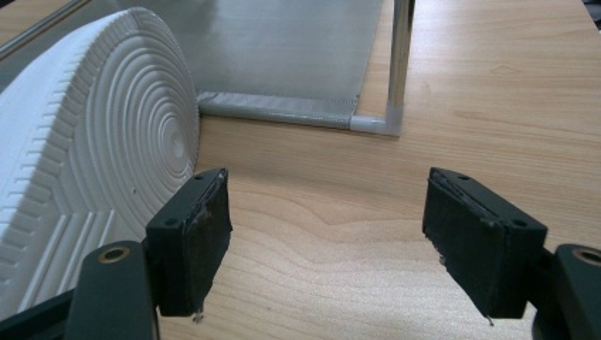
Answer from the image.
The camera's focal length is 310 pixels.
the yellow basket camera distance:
yellow basket not found
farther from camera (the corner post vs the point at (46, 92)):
the corner post
